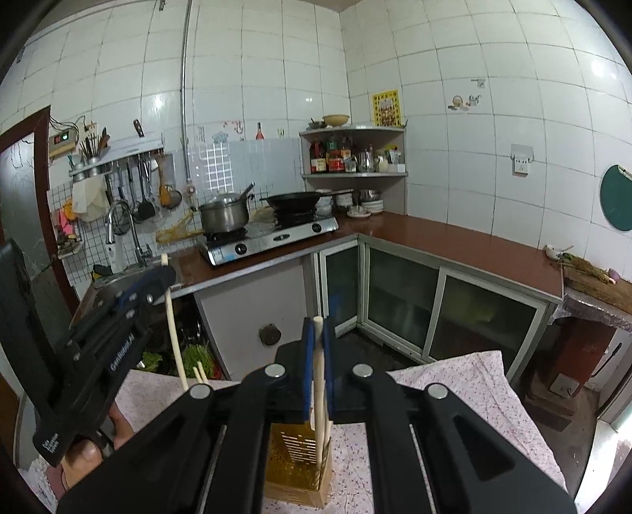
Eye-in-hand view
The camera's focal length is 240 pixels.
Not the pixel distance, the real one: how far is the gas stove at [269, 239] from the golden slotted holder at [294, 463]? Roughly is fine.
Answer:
Roughly 0.96 meters.
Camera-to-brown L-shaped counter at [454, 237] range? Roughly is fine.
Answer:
The brown L-shaped counter at [454, 237] sits about 1.19 meters away.
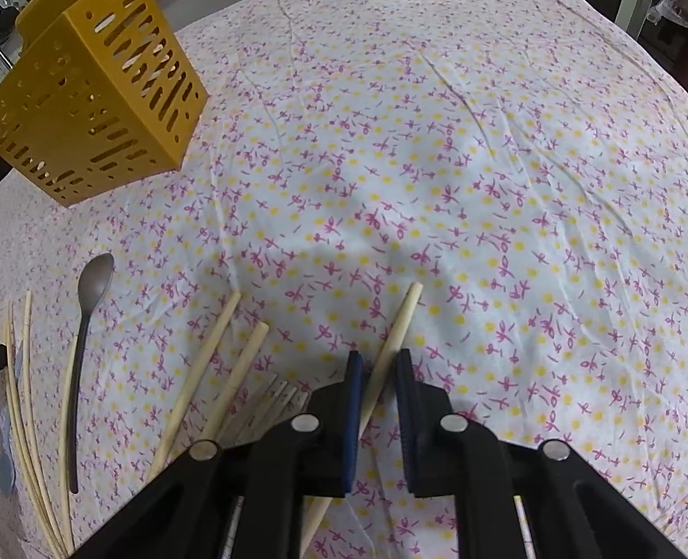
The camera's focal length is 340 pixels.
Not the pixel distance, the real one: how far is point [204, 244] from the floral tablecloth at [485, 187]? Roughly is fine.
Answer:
Roughly 0.14 meters.
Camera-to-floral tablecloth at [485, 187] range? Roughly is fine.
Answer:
The floral tablecloth at [485, 187] sits about 0.14 meters away.
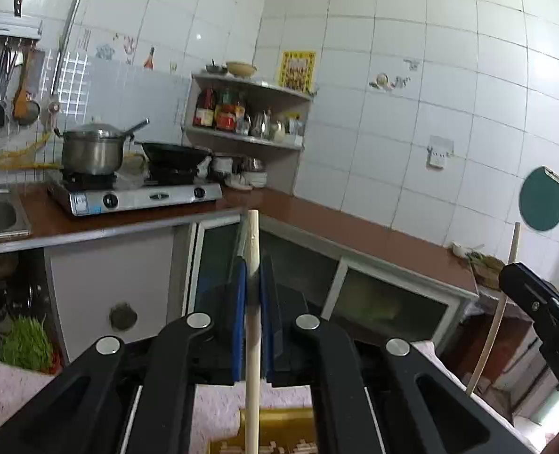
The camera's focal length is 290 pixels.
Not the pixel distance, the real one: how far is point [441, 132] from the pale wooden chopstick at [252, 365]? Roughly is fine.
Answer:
Roughly 1.64 meters.
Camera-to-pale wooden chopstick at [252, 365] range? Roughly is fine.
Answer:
The pale wooden chopstick at [252, 365] sits about 0.12 meters away.
